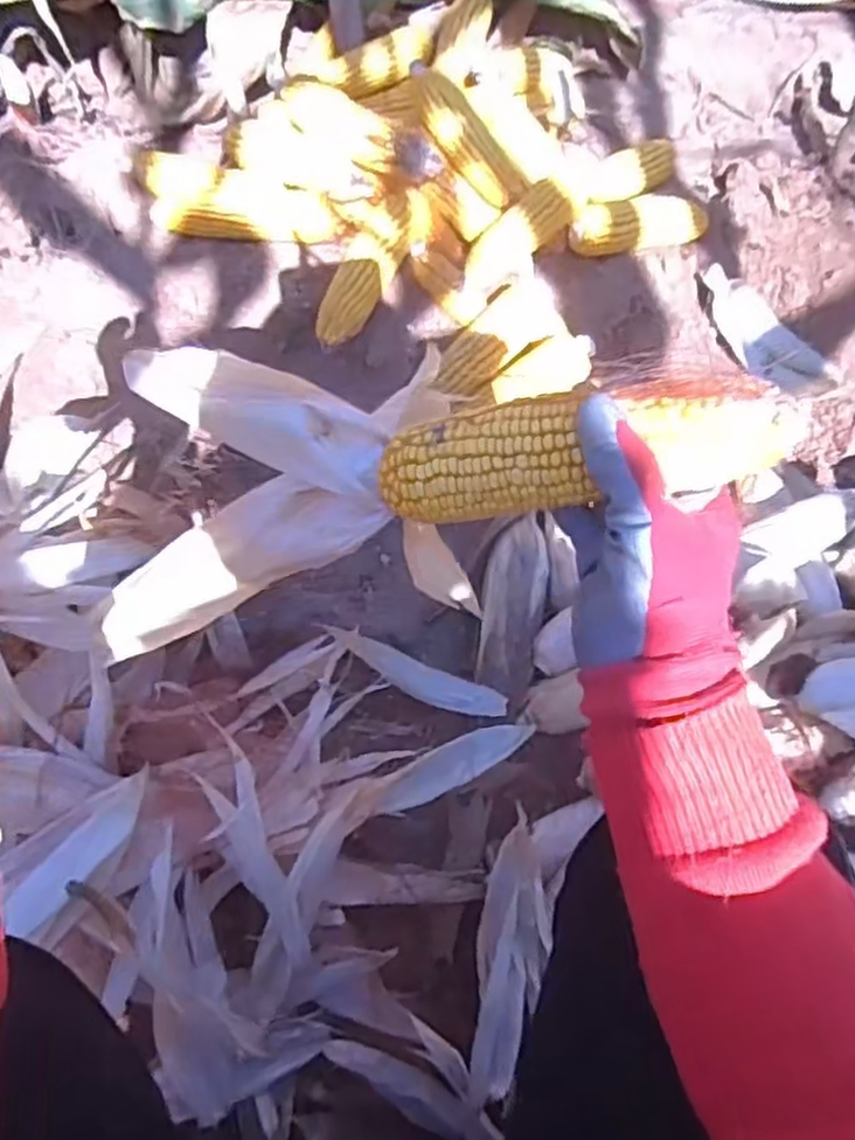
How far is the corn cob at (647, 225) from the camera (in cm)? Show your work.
Edges: (568, 233), (707, 215)
Real size ≈ 15.2 cm
Size in the image = √((707 − 568)² + (233 − 215)²) = 140 px
Focal length ≈ 800 px
Depth = focal length × real size ÷ size in the image = 800 × 15.2 ÷ 140 = 86.9 cm
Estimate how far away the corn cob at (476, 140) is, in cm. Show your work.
Edges: (417, 74), (511, 205)
Real size ≈ 16.6 cm
Size in the image = √((511 − 417)² + (205 − 74)²) = 161 px
Depth = focal length × real size ÷ size in the image = 800 × 16.6 ÷ 161 = 82.5 cm
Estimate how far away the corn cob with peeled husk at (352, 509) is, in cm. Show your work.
Edges: (155, 407), (799, 407)
Real size ≈ 31.7 cm
Size in the image = 799 − 155 = 644 px
Depth = focal length × real size ÷ size in the image = 800 × 31.7 ÷ 644 = 39.4 cm
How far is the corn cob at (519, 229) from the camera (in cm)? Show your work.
Edges: (462, 290), (571, 189)
Real size ≈ 15.5 cm
Size in the image = √((571 − 462)² + (290 − 189)²) = 149 px
Depth = focal length × real size ÷ size in the image = 800 × 15.5 ÷ 149 = 83.2 cm
